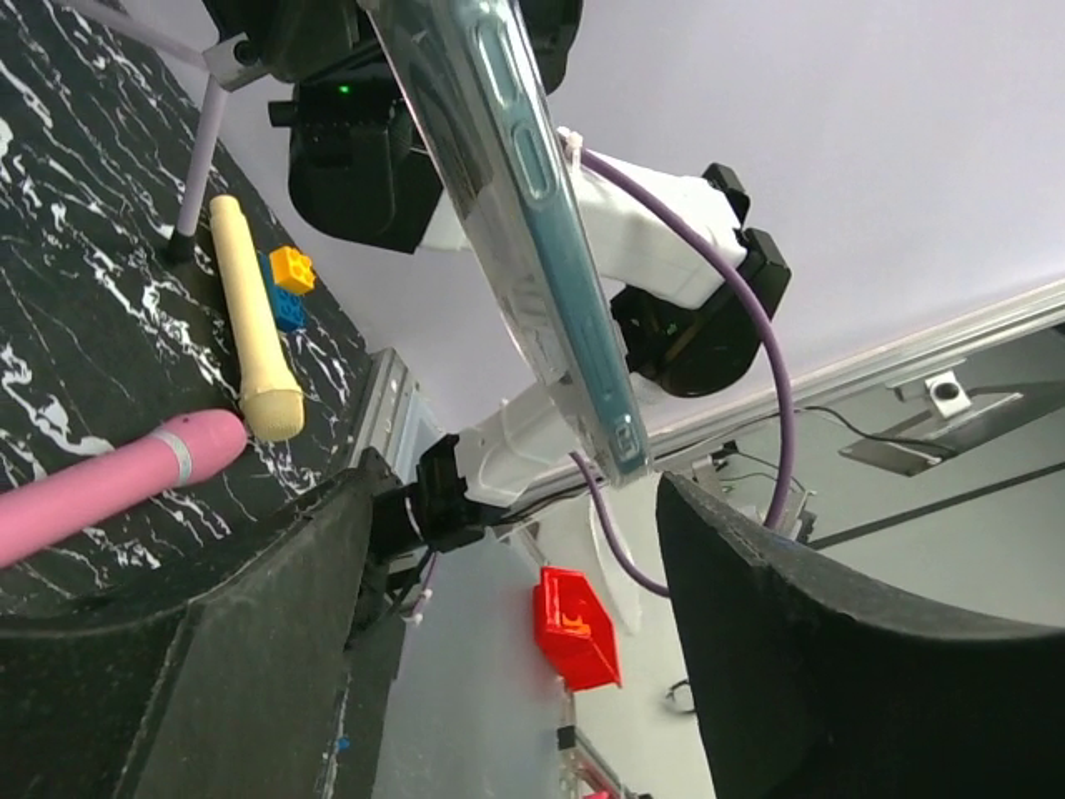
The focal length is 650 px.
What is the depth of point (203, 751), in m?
0.07
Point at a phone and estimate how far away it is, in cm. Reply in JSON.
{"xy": [460, 54], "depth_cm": 9.3}
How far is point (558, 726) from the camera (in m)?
0.91
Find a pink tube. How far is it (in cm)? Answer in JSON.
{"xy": [187, 450], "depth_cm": 40.5}
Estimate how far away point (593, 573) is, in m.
1.24
